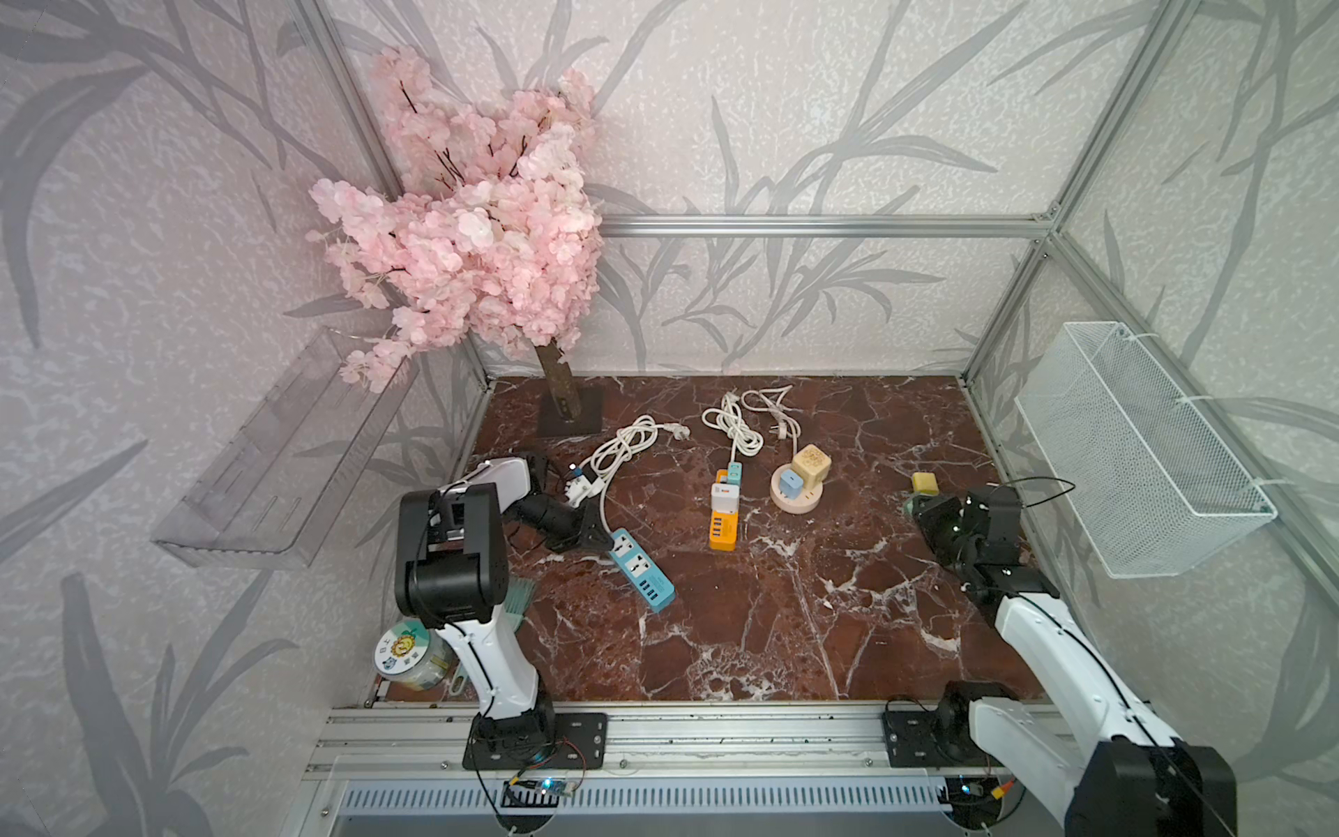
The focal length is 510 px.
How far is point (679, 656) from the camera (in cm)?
83.3
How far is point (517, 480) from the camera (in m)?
0.703
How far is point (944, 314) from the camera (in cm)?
114.7
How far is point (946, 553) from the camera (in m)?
0.734
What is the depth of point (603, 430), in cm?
112.6
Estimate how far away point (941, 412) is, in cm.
116.6
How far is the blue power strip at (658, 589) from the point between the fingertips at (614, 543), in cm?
11.5
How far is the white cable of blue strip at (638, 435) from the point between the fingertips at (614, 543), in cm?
26.1
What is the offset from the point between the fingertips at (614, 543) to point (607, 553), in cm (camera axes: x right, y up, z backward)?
-1.4, -2.0, -1.1
